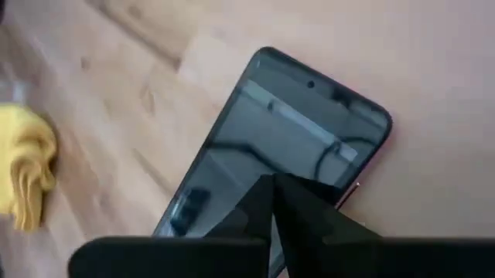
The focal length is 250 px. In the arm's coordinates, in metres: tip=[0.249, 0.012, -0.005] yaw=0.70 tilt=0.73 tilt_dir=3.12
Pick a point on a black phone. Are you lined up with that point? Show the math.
Black phone: at (310, 132)
Spot straight below the gripper: (284, 181)
Error right in the picture ≈ 0.017 m
Error up in the picture ≈ 0.021 m
Picture right, in the arm's axes = (cos(yaw), sin(yaw)) = (cos(0.70), sin(0.70)) = (0.765, 0.644)
Picture up, in the arm's axes = (-sin(yaw), cos(yaw)) = (-0.644, 0.765)
Move = error right * picture right + error up * picture up = 0.017 * (0.765, 0.644) + 0.021 * (-0.644, 0.765) = (-0.001, 0.027) m
Target = tip + move = (0.249, 0.012) + (-0.001, 0.027) = (0.248, 0.039) m
Distance to move = sqrt((-0.001)^2 + 0.027^2) = 0.027 m
Lined up (within 0.02 m)? 0.027 >= 0.02, so no
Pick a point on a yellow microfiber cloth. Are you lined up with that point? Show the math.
Yellow microfiber cloth: at (28, 174)
Spot straight below the gripper: (284, 181)
Error right in the picture ≈ -0.272 m
Error up in the picture ≈ -0.002 m
Picture right, in the arm's axes = (cos(yaw), sin(yaw)) = (cos(0.70), sin(0.70)) = (0.765, 0.644)
Picture up, in the arm's axes = (-sin(yaw), cos(yaw)) = (-0.644, 0.765)
Move = error right * picture right + error up * picture up = -0.272 * (0.765, 0.644) + (-0.002) * (-0.644, 0.765) = (-0.207, -0.177) m
Target = tip + move = (0.249, 0.012) + (-0.207, -0.177) = (0.042, -0.165) m
Distance to move = sqrt((-0.207)^2 + (-0.177)^2) = 0.272 m
Lined up (within 0.02 m)? 0.272 >= 0.02, so no
